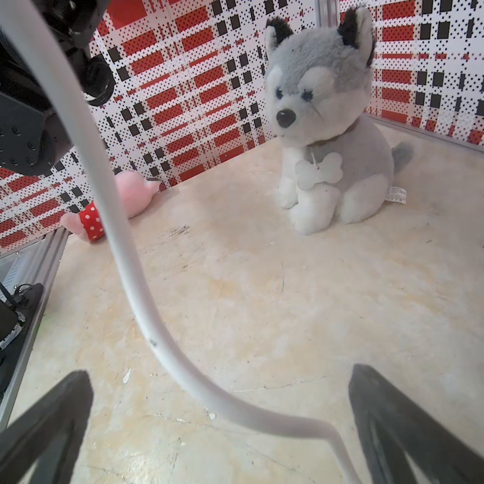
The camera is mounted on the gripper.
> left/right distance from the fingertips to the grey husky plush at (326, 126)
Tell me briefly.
114 mm right, more or less.
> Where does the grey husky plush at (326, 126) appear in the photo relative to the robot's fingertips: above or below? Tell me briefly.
The grey husky plush at (326, 126) appears above the robot's fingertips in the photo.
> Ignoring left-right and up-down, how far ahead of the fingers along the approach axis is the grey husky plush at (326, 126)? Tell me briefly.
Roughly 246 mm.
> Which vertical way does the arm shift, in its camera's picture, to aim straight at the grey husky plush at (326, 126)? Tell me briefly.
Up.
